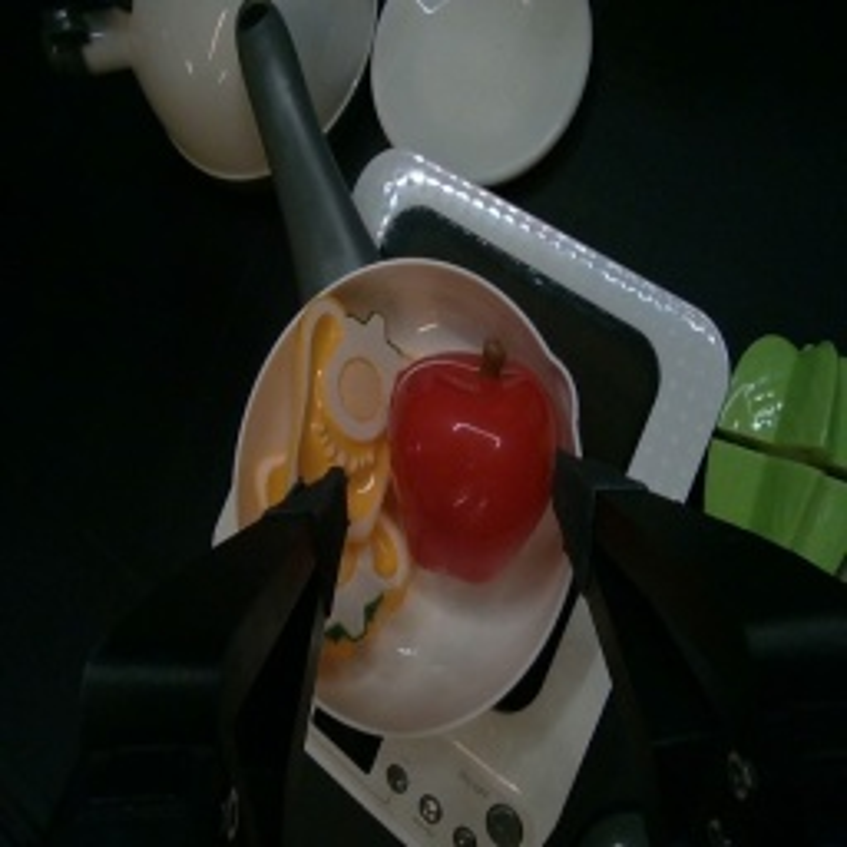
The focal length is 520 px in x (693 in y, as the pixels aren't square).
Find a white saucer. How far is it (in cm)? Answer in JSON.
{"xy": [481, 90], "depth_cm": 24.0}
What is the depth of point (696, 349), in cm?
18.9
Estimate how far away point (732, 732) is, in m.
0.075
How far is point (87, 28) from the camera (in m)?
0.224
